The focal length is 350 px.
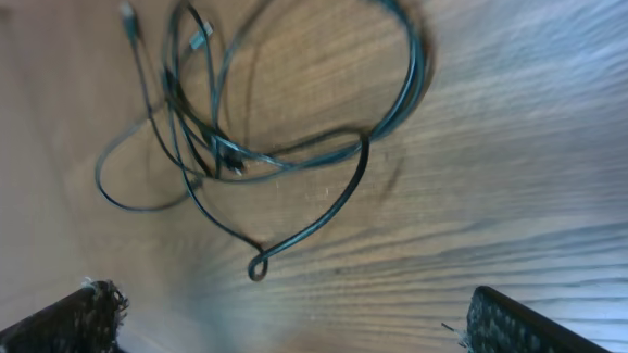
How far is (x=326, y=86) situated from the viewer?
0.798ft

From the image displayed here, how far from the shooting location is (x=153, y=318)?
597 mm

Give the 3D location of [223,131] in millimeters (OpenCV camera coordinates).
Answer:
(-86, -42, 331)

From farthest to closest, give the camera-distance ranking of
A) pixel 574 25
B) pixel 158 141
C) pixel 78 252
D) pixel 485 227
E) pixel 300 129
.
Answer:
1. pixel 78 252
2. pixel 158 141
3. pixel 300 129
4. pixel 485 227
5. pixel 574 25

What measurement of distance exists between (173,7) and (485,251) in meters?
0.337

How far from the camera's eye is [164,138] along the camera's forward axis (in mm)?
408

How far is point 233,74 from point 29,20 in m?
0.605

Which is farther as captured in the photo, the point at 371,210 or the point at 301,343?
the point at 301,343

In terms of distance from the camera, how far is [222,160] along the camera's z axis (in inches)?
13.42

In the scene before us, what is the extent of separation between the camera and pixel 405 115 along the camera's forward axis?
0.696 feet

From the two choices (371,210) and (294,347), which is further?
(294,347)

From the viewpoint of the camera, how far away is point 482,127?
18.7 cm

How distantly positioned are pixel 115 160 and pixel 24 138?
444 millimetres

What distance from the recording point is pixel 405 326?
0.829 feet

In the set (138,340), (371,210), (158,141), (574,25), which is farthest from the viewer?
(138,340)

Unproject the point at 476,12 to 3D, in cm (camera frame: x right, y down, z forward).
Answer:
(8.0, -8.1, 17.5)

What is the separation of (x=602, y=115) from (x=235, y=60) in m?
0.247

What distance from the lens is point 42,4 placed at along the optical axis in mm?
567

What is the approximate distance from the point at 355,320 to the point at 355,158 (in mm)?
134

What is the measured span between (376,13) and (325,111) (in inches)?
2.81

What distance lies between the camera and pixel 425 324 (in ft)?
0.794

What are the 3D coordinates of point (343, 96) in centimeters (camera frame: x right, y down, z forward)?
(2.0, -5.4, 23.6)
